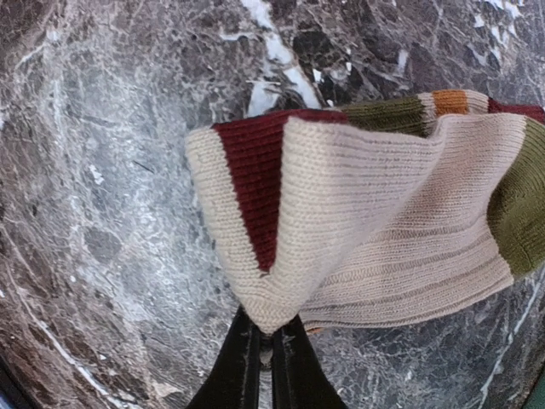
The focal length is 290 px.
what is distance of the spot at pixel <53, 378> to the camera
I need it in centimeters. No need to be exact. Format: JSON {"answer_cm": 13}
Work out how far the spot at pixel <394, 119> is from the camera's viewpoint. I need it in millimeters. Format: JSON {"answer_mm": 89}
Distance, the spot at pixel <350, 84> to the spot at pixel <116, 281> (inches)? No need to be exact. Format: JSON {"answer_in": 5}
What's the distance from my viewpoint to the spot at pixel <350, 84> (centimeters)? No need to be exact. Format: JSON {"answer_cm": 9}
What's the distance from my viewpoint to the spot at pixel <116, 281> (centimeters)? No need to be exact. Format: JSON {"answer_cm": 11}
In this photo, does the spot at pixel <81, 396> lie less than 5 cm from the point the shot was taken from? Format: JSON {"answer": false}
